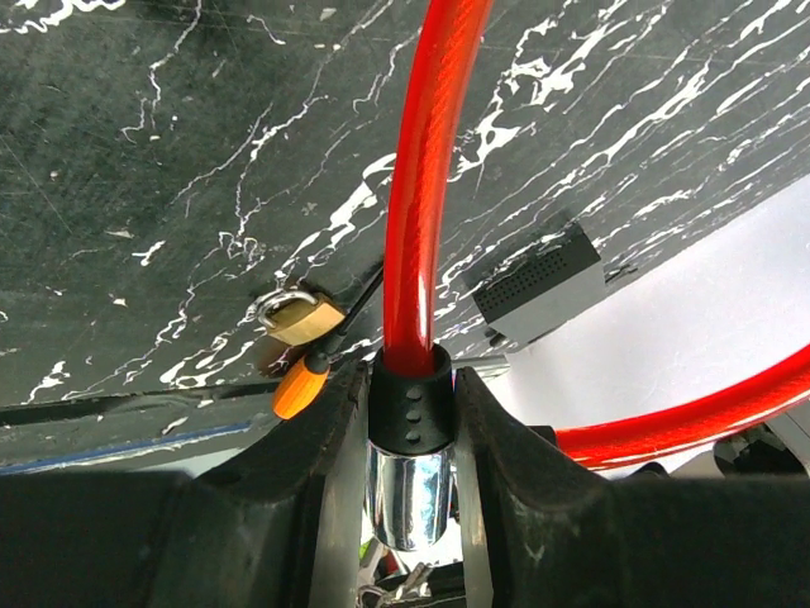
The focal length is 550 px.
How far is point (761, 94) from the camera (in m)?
0.328
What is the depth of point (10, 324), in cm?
20.6
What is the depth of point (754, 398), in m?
0.152
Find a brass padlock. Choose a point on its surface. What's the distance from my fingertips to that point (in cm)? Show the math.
Where the fingertips would meet: pixel (410, 374), depth: about 14.9 cm
Brass padlock: pixel (300, 316), depth: about 29.6 cm
Forward = object depth - fingertip depth = 29.6 - 14.9 = 14.7 cm
Right of the fingertips: about -6.2 cm
Down from the fingertips: about -1.4 cm
Total distance = sqrt(forward^2 + right^2 + down^2) = sqrt(14.7^2 + (-6.2)^2 + (-1.4)^2) = 16.0 cm
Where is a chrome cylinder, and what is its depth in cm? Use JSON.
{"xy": [408, 481], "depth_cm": 13.8}
